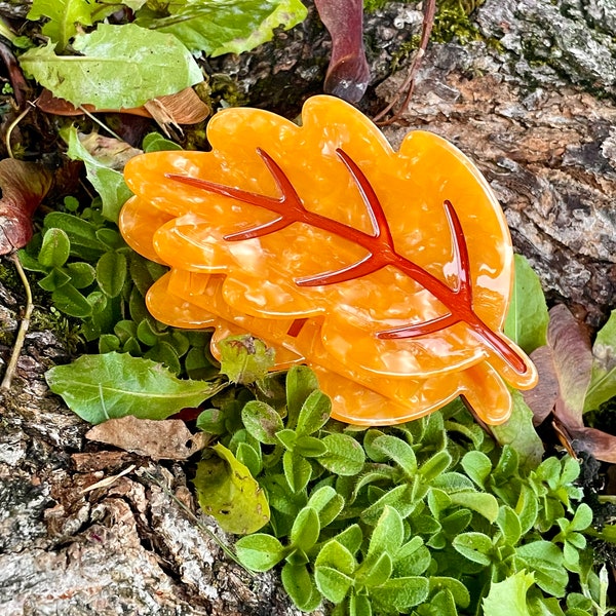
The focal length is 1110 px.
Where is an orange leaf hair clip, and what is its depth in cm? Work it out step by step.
Position in the image: (336, 257)
Edges: (129, 161), (536, 374)
Size in pixels = sqrt((536 - 129)^2 + (374 - 161)^2) = 459 px
Real size: about 9.0 cm
Depth = focal length * real size / size in pixels = 1110 * 9.0 / 459 = 21.8 cm
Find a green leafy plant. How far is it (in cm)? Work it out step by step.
Position in the image: (407, 511)
Edges: (197, 422), (591, 561)
Size in pixels = sqrt((591 - 197)^2 + (561 - 422)^2) = 418 px
Real size: about 8.3 cm
Depth = focal length * real size / size in pixels = 1110 * 8.3 / 418 = 22.0 cm
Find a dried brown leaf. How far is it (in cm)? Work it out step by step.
Position in the image: (151, 110)
Edges: (36, 104), (208, 110)
Size in pixels = sqrt((208 - 36)^2 + (110 - 104)^2) = 172 px
Real size: about 3.8 cm
Depth = focal length * real size / size in pixels = 1110 * 3.8 / 172 = 24.5 cm
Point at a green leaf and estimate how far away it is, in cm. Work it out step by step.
Position in the image: (114, 67)
Edges: (24, 69), (196, 65)
Size in pixels = sqrt((196 - 24)^2 + (69 - 65)^2) = 172 px
Real size: about 3.6 cm
Depth = focal length * real size / size in pixels = 1110 * 3.6 / 172 = 23.2 cm
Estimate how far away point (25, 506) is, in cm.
19.3
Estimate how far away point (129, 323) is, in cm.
22.9
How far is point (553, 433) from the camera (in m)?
0.25
